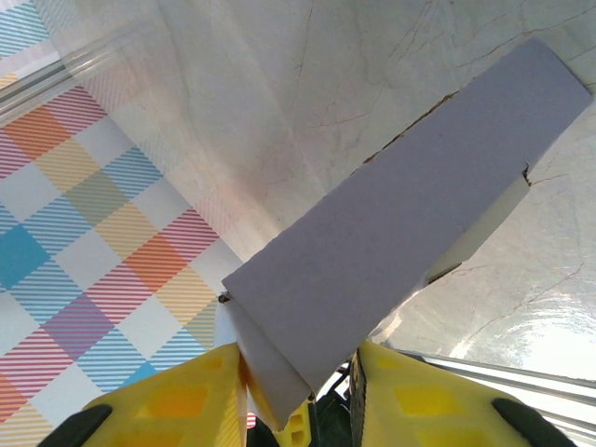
Query: Determine whether the point at <514, 74> is positioned farther from the camera than the point at <141, 339>. True or false?
Result: false
Query: Depth of the point at <568, 296> from the viewer?
Result: 7.3 inches
Query: is the point at <279, 270> more distant from the lens than the point at <300, 135>
True or false?
Result: false
Query: Please identify which of the point at <250, 224> and the point at <350, 264> is nearest the camera.
Result: the point at <350, 264>
